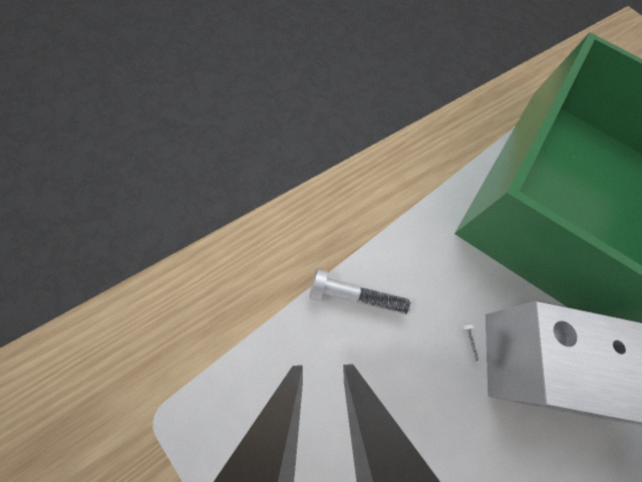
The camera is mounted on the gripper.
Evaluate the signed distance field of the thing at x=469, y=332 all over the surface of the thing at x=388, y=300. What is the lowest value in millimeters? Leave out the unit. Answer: 46
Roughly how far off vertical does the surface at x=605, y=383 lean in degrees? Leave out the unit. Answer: 90
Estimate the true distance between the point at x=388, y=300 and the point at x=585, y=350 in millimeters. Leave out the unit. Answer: 117
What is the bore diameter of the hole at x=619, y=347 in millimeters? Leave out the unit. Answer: 8
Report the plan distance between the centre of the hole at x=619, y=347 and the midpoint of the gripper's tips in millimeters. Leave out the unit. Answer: 181
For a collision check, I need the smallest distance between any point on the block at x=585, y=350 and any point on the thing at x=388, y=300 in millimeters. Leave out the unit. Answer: 65
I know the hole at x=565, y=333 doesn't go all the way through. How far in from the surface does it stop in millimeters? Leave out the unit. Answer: 8
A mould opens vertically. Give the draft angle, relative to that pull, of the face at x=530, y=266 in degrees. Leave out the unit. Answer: 0
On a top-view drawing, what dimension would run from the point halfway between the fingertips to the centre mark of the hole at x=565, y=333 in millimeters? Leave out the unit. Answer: 149
